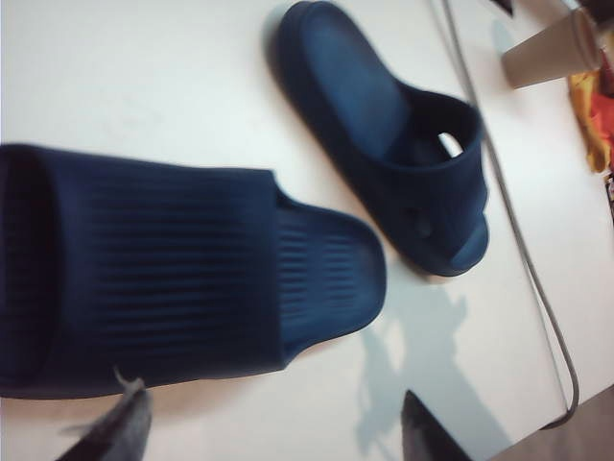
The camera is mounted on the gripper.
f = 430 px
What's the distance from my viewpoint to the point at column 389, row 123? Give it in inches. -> 14.5 in.
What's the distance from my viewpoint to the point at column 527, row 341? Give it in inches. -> 20.6 in.
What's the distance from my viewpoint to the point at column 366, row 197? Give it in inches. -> 13.8 in.
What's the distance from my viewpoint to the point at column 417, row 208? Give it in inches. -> 13.5 in.
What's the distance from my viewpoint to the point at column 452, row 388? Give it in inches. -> 16.0 in.
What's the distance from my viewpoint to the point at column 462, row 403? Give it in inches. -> 16.4 in.
